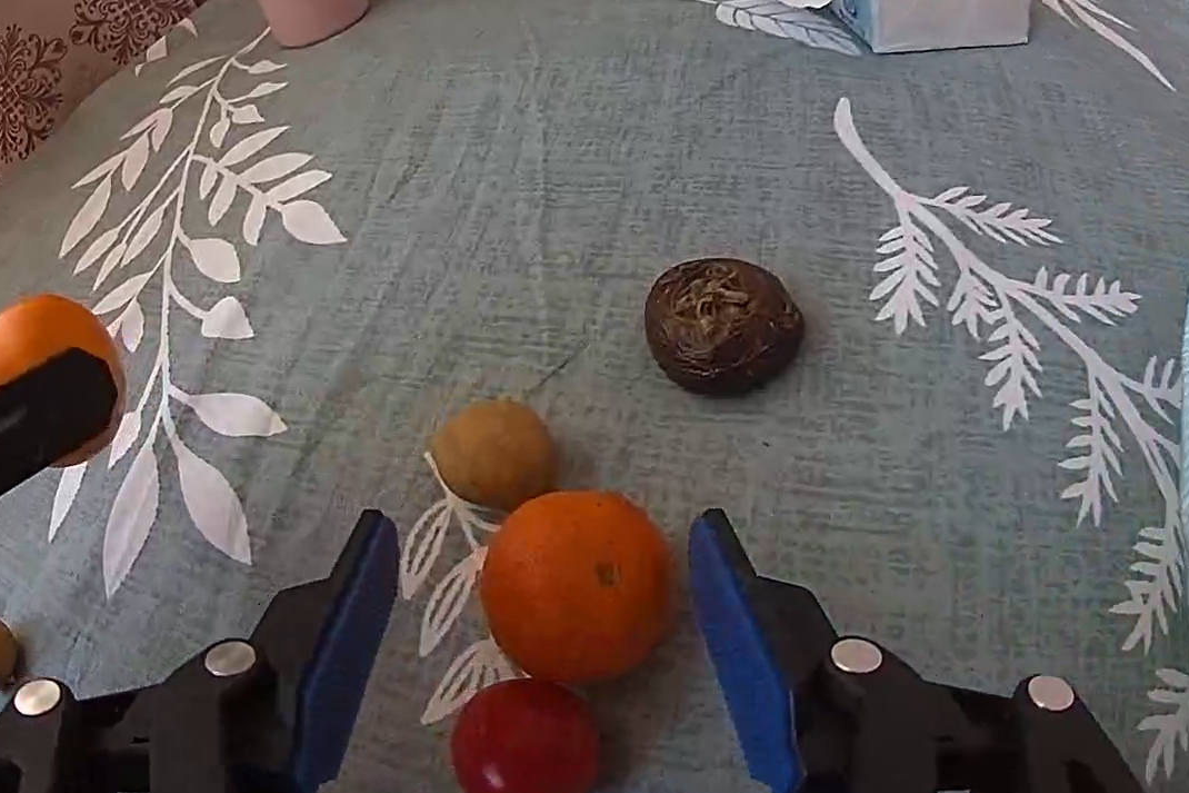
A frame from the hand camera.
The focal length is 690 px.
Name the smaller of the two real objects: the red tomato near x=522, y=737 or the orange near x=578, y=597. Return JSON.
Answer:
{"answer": "red tomato"}
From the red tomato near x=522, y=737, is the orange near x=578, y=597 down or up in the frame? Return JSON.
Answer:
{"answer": "up"}
